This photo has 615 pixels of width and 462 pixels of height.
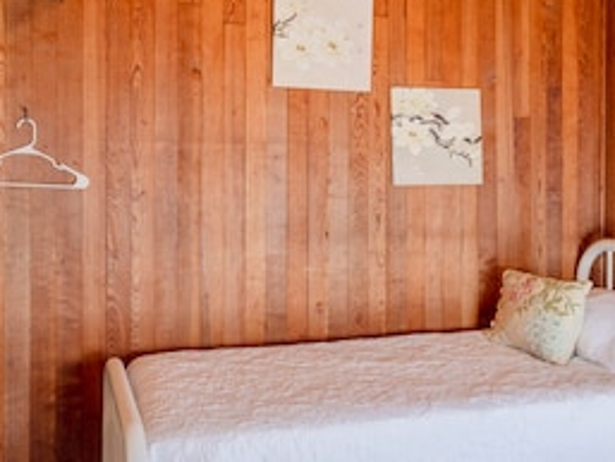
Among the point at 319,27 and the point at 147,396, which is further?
the point at 319,27

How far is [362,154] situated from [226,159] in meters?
0.53

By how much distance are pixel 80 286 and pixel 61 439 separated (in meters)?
0.53

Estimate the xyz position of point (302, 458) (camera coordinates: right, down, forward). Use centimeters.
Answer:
(-1, 53, 188)

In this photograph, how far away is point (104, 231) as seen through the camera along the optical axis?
9.60 feet

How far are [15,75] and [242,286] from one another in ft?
3.36

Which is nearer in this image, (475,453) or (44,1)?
(475,453)

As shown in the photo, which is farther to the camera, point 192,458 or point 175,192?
point 175,192

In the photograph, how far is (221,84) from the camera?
121 inches

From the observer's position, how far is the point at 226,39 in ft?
10.1

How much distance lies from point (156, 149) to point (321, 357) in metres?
0.95

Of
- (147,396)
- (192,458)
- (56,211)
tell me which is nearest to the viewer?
(192,458)

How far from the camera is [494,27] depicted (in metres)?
3.37

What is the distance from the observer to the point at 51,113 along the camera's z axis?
291 cm

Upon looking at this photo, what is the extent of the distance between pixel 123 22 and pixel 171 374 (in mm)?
1270

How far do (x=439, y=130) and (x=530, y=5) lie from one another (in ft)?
2.18

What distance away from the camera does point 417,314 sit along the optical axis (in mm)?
3251

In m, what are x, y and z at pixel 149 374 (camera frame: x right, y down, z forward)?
(-0.46, 0.43, 2.45)

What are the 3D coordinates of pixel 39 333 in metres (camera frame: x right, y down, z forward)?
(-0.90, 0.36, 2.86)

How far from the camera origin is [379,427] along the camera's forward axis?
1.96 m

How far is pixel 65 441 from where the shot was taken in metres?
2.87

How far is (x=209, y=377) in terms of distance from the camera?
95.2 inches

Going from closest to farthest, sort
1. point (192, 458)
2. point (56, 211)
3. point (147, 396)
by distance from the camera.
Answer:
1. point (192, 458)
2. point (147, 396)
3. point (56, 211)
